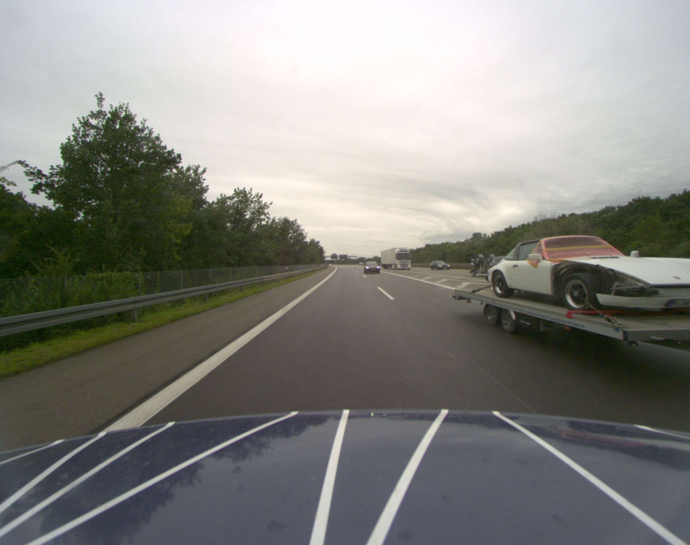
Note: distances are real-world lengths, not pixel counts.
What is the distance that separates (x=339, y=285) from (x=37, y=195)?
596 inches

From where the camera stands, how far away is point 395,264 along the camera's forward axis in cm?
5436

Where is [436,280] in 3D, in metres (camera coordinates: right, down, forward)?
(7.27, 0.59, 23.17)

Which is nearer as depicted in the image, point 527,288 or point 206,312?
point 527,288

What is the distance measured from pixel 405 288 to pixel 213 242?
15593 millimetres

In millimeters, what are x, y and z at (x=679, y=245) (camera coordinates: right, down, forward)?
(3246, -267, 2803)

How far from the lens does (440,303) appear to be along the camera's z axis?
35.8 ft

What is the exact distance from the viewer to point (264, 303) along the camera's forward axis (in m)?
12.6

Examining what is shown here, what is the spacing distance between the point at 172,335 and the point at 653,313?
29.2 feet

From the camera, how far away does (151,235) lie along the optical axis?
11.8m

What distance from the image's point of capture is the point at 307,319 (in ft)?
28.8

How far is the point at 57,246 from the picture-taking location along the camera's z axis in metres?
12.7

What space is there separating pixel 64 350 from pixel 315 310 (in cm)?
630

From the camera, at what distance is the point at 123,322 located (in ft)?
31.4

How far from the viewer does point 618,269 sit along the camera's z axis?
11.3 feet

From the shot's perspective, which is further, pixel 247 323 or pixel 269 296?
pixel 269 296

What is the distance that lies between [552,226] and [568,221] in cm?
175

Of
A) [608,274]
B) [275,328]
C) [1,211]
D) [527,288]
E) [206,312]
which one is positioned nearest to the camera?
[608,274]

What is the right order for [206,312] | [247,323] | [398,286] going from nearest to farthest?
[247,323] → [206,312] → [398,286]

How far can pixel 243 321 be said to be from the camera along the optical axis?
8770 millimetres

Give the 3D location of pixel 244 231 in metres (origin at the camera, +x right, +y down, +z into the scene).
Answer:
(-9.72, -3.99, 27.93)

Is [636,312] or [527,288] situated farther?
[527,288]

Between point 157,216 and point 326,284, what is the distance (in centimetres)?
1248
